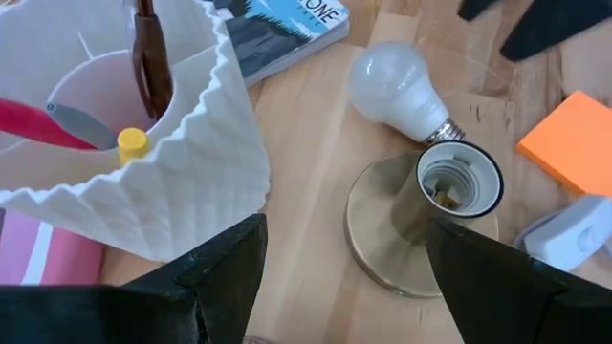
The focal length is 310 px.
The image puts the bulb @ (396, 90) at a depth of 20.5 cm.
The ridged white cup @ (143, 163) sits 10.1 cm from the camera.
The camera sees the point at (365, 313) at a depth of 18.8 cm.
